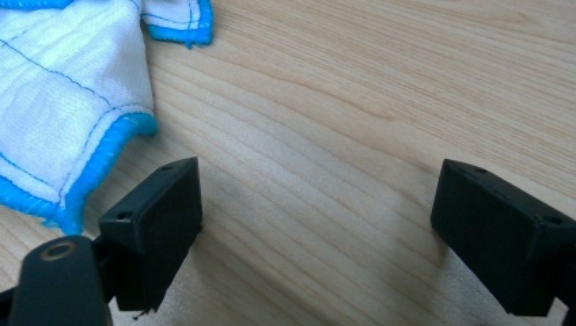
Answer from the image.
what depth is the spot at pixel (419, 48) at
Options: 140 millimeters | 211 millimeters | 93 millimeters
140 millimeters
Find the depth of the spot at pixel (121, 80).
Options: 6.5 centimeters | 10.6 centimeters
10.6 centimeters
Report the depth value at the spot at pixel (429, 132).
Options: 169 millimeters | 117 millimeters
117 millimeters
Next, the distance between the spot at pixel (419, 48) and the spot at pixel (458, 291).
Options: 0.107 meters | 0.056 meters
0.107 meters
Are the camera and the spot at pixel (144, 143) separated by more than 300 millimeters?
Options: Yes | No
No
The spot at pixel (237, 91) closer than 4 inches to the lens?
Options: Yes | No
No
